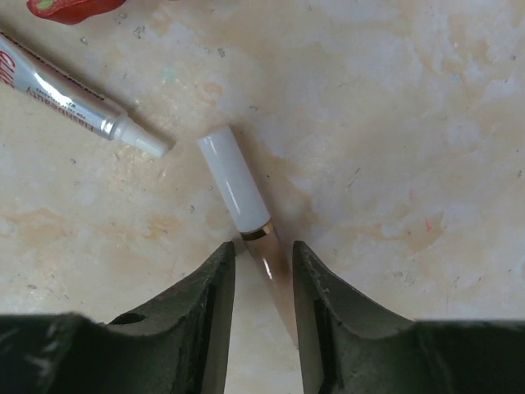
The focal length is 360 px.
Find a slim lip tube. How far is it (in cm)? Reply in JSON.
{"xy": [1, 57], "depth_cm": 11.3}
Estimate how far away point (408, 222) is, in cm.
15.4
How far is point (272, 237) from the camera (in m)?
0.145
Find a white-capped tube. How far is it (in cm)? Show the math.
Location: (221, 151)
Opposite edges: (211, 130), (257, 229)
Size in pixels = sqrt((257 - 211)^2 + (229 - 130)^2) = 109 px
Actual size: about 4.1 cm
Depth = focal length * actual size / size in pixels = 360 * 4.1 / 109 = 13.5 cm
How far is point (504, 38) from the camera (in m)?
0.131
